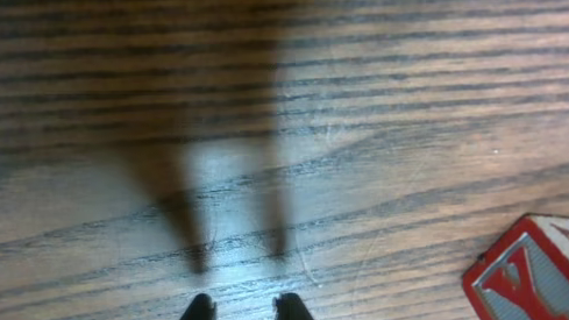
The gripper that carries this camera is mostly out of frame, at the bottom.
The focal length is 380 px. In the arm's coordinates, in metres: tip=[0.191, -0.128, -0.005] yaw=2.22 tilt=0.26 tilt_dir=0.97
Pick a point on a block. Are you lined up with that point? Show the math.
Block: at (538, 282)
Spot straight below the gripper: (234, 283)
Offset right in the image ~ 0.068 m
Offset up in the image ~ 0.015 m
Image right, in the arm's axes = (cos(yaw), sin(yaw)) = (cos(2.22), sin(2.22)) = (-0.605, 0.797)
Image up, in the arm's axes = (-sin(yaw), cos(yaw)) = (-0.797, -0.605)
Move = offset right * image right + offset up * image up = 0.068 * (-0.605, 0.797) + 0.015 * (-0.797, -0.605) = (-0.053, 0.045) m
New position = tip + move = (0.191, -0.128) + (-0.053, 0.045) = (0.138, -0.083) m
Length of the move = sqrt((-0.053)**2 + 0.045**2) = 0.070 m
Lined up (within 0.02 m)? 0.070 >= 0.02, so no
